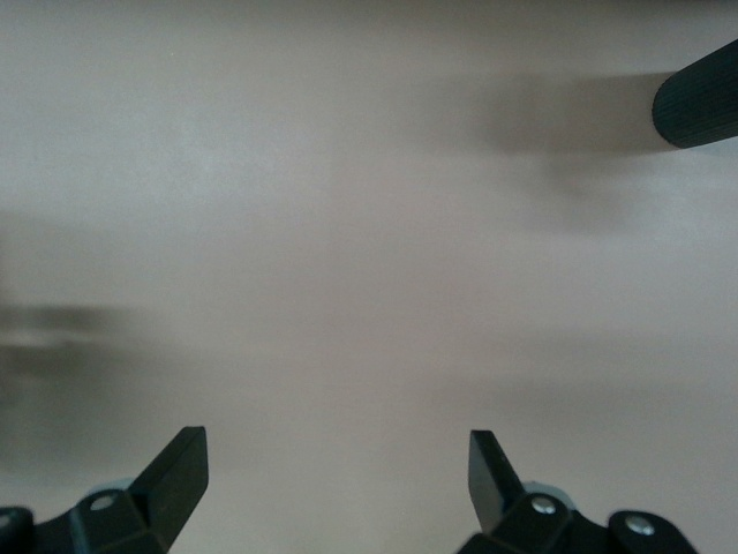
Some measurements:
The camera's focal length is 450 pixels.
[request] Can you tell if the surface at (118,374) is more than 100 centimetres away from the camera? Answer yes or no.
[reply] No
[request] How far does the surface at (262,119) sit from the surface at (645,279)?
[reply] 53.9 centimetres
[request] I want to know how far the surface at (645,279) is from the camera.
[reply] 57.9 centimetres
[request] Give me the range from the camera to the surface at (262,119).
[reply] 57.1 centimetres
